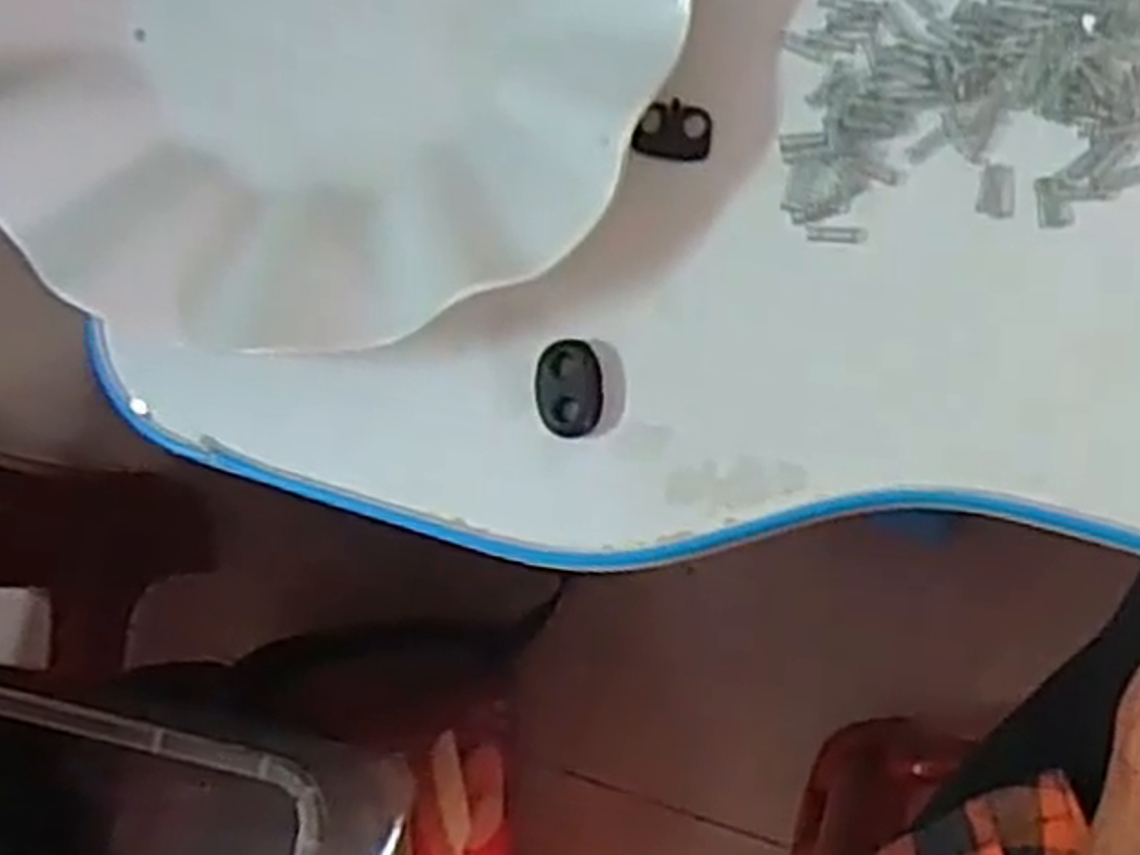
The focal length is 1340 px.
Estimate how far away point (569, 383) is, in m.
0.302
